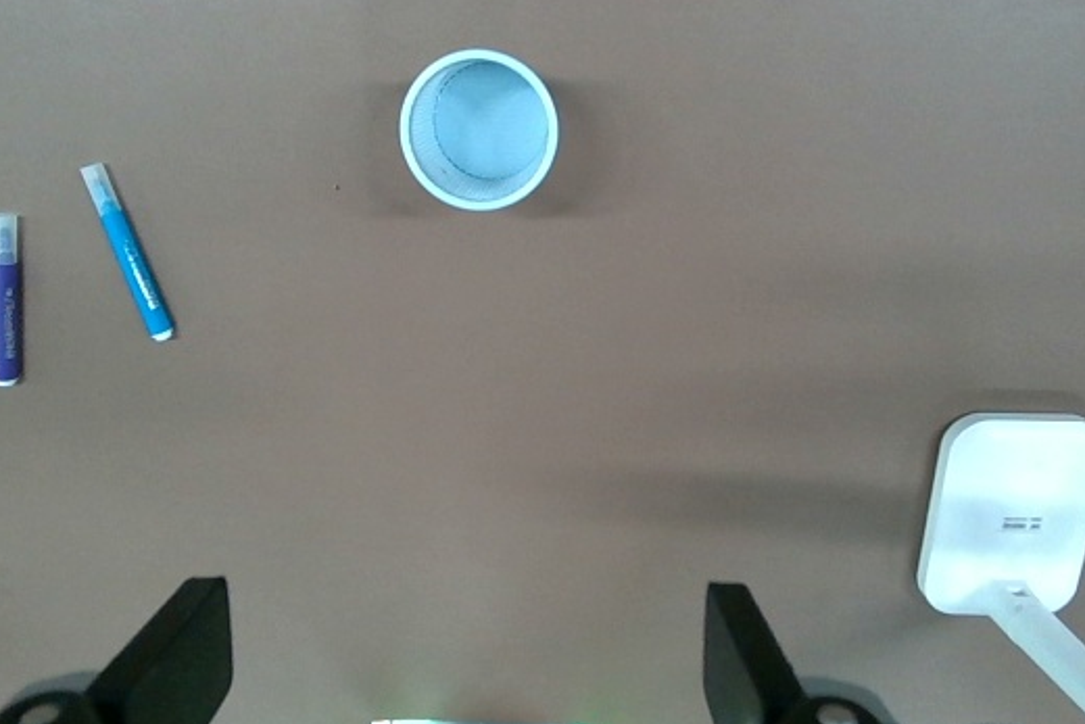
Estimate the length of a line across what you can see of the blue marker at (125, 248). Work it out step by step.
Physical size ≈ 13.2 cm
Edges: (90, 166), (165, 338)
Size in the image = √((165 - 90)² + (338 - 166)²) = 188 px
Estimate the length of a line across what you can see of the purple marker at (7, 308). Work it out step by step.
Physical size ≈ 13.0 cm
Edges: (6, 213), (9, 384)
Size in the image = √((9 - 6)² + (384 - 213)²) = 171 px
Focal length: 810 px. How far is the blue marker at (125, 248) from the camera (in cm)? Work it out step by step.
Distance from the camera = focal length × physical size / size in the image = 810 × 13.2 / 188 = 56.9 cm
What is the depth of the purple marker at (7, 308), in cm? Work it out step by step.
Distance from the camera = focal length × physical size / size in the image = 810 × 13.0 / 171 = 61.6 cm
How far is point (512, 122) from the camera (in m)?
0.546
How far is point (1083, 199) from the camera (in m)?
0.556
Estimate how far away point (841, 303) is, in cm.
58.2
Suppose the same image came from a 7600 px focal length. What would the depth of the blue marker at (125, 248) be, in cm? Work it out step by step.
Distance from the camera = focal length × physical size / size in the image = 7600 × 13.2 / 188 = 533.6 cm
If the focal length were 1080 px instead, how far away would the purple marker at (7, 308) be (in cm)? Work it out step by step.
Distance from the camera = focal length × physical size / size in the image = 1080 × 13.0 / 171 = 82.1 cm
